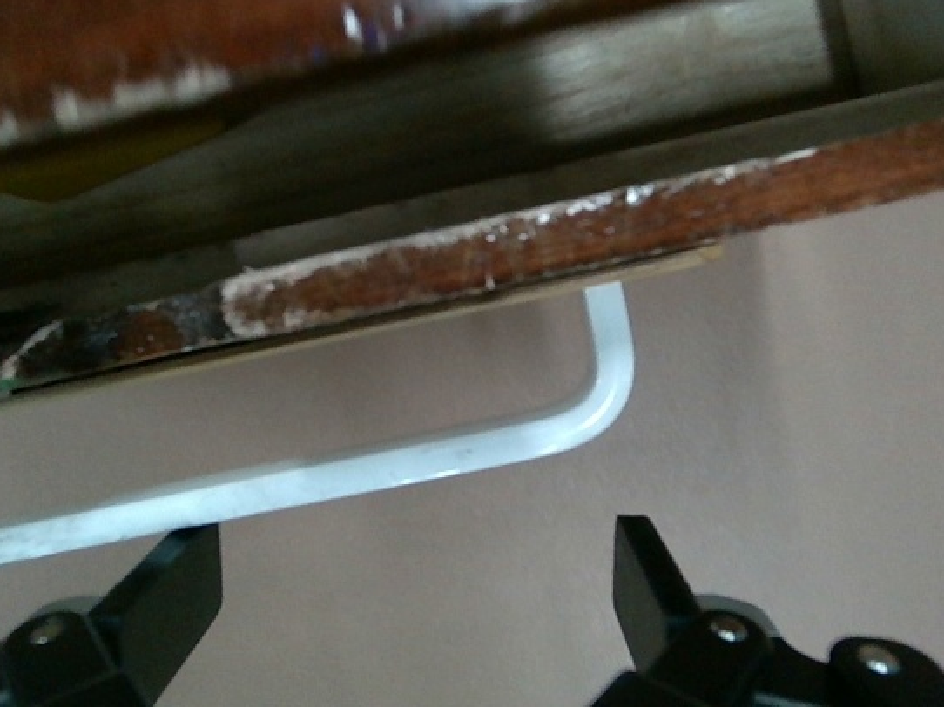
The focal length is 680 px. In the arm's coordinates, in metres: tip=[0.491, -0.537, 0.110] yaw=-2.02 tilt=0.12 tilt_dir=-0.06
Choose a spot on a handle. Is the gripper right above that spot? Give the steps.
Handle: pixel (349, 472)
Where the gripper would land: (448, 450)
Gap right in the picture ~ -0.009 m
Gap up in the picture ~ 0.027 m (as if seen from straight overhead; perspective puts the point's pixel below the landing spot)
Picture right, in the arm's axes = (cos(yaw), sin(yaw)) = (cos(-2.02), sin(-2.02)) = (-0.434, -0.901)
Picture up, in the arm's axes = (-sin(yaw), cos(yaw)) = (0.901, -0.434)
Move = gap right * picture right + gap up * picture up = -0.009 * (-0.434, -0.901) + 0.027 * (0.901, -0.434) = (0.028, -0.004) m
Goal = tip + move = (0.491, -0.537) + (0.028, -0.004) = (0.519, -0.541) m
Distance to move = sqrt(0.028**2 + (-0.004)**2) = 0.028 m
Lined up (within 0.02 m)? 0.028 >= 0.02, so no
